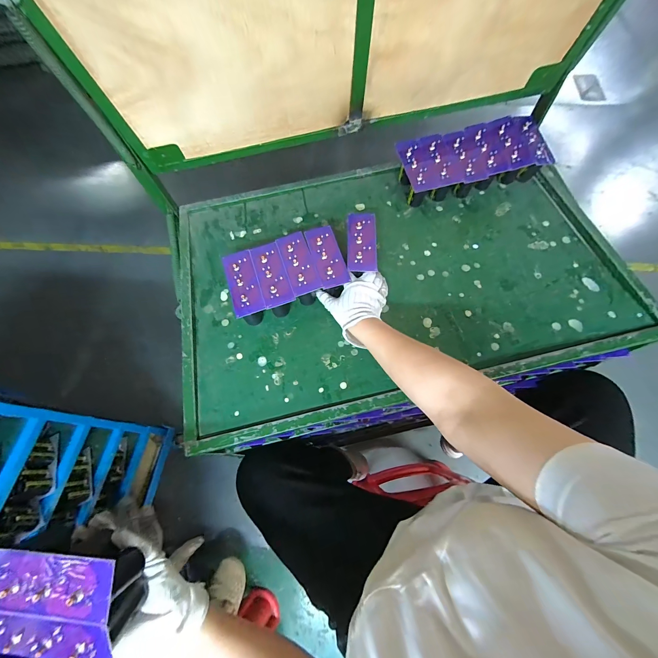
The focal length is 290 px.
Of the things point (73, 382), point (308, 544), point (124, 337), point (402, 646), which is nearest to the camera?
point (402, 646)

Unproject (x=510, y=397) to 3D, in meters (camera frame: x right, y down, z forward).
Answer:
(0.191, 0.072, 0.302)

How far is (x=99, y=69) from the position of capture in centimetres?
40.2

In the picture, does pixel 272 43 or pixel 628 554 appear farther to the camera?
pixel 272 43

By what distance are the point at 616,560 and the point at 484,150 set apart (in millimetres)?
720

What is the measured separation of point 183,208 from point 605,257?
2.929 ft

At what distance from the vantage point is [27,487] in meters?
0.63

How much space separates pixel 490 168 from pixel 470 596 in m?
0.72

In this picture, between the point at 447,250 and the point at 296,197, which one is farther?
the point at 296,197

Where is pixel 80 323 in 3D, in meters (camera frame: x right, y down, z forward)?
(-1.102, -0.026, 1.276)

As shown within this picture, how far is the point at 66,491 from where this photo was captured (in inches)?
27.94

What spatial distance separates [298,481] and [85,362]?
1229 millimetres

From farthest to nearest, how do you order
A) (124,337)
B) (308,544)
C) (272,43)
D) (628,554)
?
(124,337) > (308,544) > (272,43) > (628,554)

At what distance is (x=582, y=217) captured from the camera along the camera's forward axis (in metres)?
0.59

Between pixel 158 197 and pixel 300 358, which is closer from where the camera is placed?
pixel 300 358

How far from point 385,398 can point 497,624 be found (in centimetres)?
29.0

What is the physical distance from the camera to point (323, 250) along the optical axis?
1.786 feet

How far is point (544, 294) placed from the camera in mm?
536

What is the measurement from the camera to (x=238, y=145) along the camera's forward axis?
1.875ft

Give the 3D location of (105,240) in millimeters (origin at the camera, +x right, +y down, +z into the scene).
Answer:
(-1562, -614, 2005)

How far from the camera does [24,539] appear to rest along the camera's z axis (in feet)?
1.98

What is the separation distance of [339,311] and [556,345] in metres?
0.38

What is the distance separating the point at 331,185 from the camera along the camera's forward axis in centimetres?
67.4
